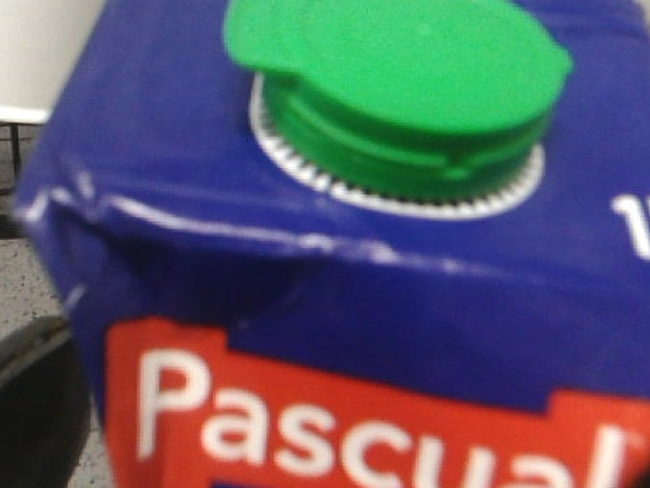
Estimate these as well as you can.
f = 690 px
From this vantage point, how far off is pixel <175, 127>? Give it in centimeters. 6.1 centimeters.
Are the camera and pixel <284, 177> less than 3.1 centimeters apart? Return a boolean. False
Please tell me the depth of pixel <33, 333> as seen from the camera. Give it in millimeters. 89 millimeters.
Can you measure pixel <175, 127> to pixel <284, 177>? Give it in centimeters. 1.1 centimeters.
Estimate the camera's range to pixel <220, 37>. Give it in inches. 2.7 inches.
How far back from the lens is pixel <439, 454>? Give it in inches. 2.4 inches.
